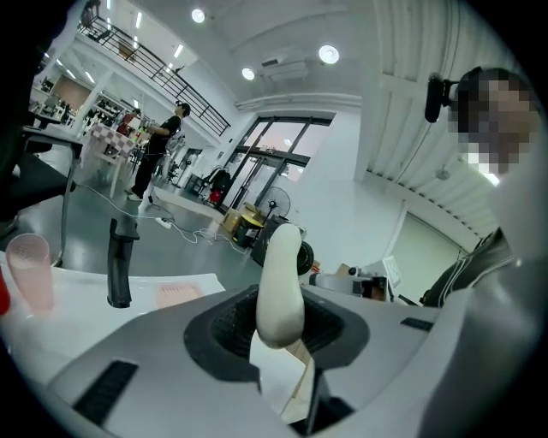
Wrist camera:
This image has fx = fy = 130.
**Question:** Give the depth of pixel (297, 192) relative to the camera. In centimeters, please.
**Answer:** It's 294.3cm away.

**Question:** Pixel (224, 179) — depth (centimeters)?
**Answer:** The camera is 414.1cm from pixel (224, 179).

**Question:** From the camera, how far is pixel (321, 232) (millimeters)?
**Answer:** Estimated at 2497mm.

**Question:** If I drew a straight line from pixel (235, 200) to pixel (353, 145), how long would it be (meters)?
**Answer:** Close to 3.670m.

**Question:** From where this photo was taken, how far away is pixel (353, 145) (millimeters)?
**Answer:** Roughly 2510mm from the viewpoint.

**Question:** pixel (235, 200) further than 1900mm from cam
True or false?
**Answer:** True.

